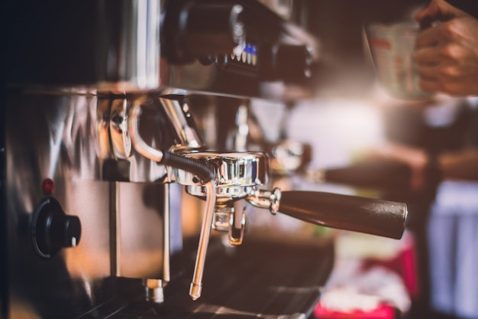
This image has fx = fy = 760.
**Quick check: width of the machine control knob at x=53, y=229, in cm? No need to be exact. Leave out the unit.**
5

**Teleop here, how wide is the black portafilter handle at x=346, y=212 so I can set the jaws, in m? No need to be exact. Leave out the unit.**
0.03

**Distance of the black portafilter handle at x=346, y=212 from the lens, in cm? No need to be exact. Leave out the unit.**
67

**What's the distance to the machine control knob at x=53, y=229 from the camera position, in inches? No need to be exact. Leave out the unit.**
26

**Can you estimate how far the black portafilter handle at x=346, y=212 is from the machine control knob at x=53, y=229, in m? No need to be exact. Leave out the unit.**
0.26

